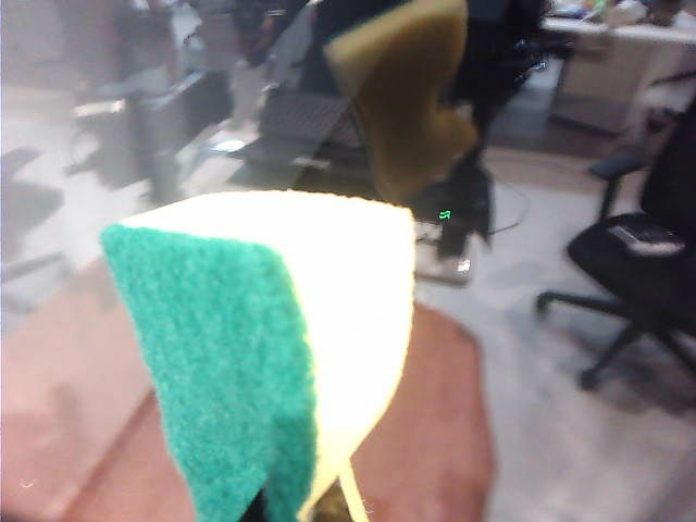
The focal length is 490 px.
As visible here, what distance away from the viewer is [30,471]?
61.3 cm

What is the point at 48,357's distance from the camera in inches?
29.82

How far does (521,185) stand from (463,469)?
2.63 metres

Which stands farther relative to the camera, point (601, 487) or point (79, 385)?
point (601, 487)

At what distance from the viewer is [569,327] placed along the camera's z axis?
6.527ft

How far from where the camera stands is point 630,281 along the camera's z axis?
5.036 ft

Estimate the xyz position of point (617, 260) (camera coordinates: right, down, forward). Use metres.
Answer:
(0.848, 0.003, 1.604)

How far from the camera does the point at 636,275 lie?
5.096 ft

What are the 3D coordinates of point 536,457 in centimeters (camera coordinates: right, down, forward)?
(55.7, 60.4, 151.9)

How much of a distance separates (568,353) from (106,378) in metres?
1.65

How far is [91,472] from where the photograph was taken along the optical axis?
0.62m

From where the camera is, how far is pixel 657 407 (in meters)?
1.70

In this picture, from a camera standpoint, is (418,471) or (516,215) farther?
(516,215)

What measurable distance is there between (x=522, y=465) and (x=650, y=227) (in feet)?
3.06

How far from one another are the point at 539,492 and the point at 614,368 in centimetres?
64.0

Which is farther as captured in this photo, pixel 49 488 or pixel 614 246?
pixel 614 246

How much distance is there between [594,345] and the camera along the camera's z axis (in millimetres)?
1919

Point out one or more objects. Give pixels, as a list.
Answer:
- sponge (272, 348)
